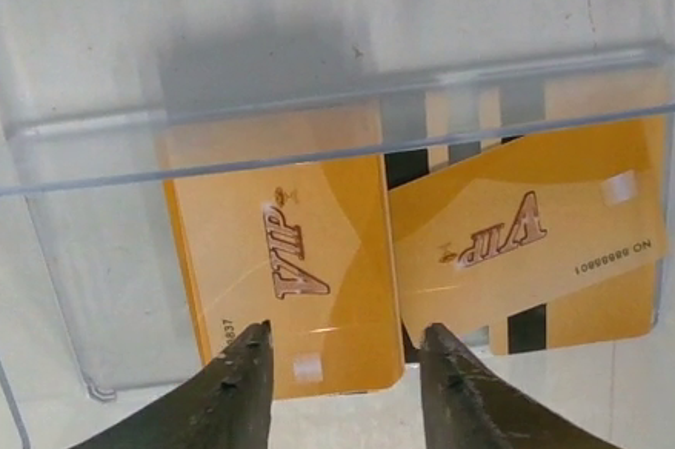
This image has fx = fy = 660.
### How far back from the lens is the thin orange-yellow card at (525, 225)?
19.9 cm or so.

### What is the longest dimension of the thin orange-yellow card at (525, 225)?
Estimated 8.3 cm.

